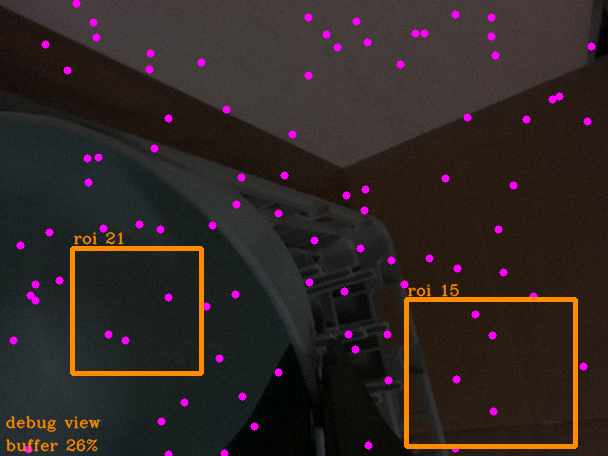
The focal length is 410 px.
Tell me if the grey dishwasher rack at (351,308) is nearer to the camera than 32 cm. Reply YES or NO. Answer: NO
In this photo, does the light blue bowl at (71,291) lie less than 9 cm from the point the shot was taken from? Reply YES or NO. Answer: NO
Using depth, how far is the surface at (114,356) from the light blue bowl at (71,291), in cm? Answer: Straight line: 2.7 cm.
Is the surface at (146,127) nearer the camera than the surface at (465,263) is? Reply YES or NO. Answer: YES
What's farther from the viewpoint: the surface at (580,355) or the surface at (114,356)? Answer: The surface at (580,355) is more distant.
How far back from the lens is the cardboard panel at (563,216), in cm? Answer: Its depth is about 50.7 cm.
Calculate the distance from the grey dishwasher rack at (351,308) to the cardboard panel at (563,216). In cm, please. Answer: ~29.5 cm
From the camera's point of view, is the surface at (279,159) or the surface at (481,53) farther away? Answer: The surface at (279,159) is more distant.
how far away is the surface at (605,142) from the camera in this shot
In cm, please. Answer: About 49.4 cm.
